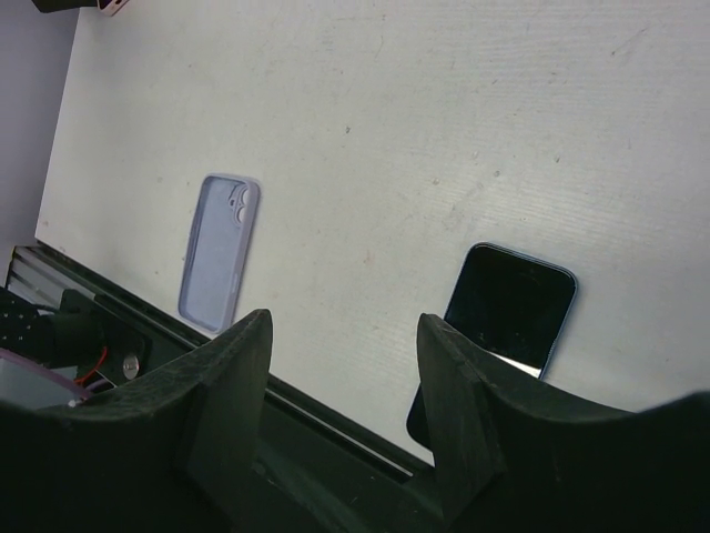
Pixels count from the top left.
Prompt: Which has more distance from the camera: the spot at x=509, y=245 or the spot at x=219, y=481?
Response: the spot at x=509, y=245

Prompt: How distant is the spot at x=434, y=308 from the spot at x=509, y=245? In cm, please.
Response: 6.7 cm

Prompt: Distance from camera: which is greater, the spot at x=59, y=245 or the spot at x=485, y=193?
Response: the spot at x=59, y=245

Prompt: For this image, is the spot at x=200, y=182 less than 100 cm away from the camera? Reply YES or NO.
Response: YES

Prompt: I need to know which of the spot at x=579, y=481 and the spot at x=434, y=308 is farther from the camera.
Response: the spot at x=434, y=308

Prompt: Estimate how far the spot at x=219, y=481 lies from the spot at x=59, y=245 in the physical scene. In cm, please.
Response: 66.1 cm

